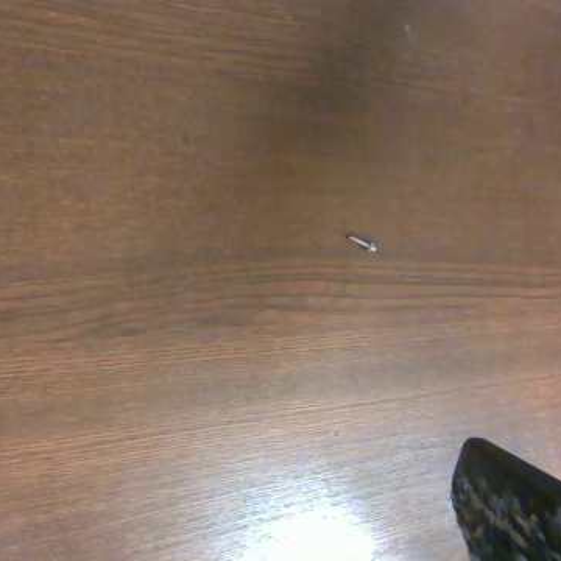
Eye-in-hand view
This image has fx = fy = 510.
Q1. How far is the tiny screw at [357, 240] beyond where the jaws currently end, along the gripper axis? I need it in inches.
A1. 11.0 inches

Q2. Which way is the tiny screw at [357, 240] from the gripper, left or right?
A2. right

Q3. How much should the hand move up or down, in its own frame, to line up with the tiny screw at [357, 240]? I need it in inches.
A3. down by 2.6 inches

